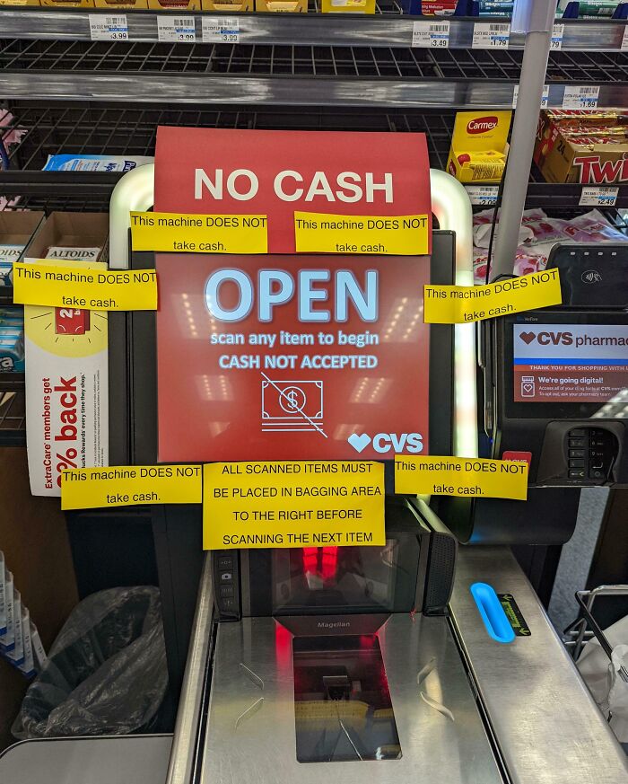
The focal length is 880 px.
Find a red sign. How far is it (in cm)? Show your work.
Location: (290, 176)
Opposite edges: (155, 173), (427, 179)
Size in the image = √((427 - 155)² + (179 - 173)²) = 272 px
Physical size ≈ 29.3 cm
Depth = focal length × physical size / size in the image = 880 × 29.3 / 272 = 94.8 cm
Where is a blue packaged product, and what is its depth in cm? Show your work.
Location: (95, 162)
Opposite edges: (44, 166), (153, 160)
Size in the image = √((153 - 44)² + (166 - 160)²) = 109 px
Physical size ≈ 15.9 cm
Depth = focal length × physical size / size in the image = 880 × 15.9 / 109 = 128.4 cm
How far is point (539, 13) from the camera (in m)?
0.90
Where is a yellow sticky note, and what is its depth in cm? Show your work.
Location: (292, 505)
Opposite edges: (203, 506), (382, 501)
Size in the image = √((382 - 203)² + (506 - 501)²) = 179 px
Physical size ≈ 19.0 cm
Depth = focal length × physical size / size in the image = 880 × 19.0 / 179 = 93.4 cm
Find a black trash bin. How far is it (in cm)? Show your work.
Location: (101, 670)
Opposite edges: (46, 736), (159, 594)
Size in the image = √((159 - 46)² + (736 - 594)²) = 181 px
Physical size ≈ 26.7 cm
Depth = focal length × physical size / size in the image = 880 × 26.7 / 181 = 129.8 cm
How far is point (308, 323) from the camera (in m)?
0.95
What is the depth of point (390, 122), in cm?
154.3
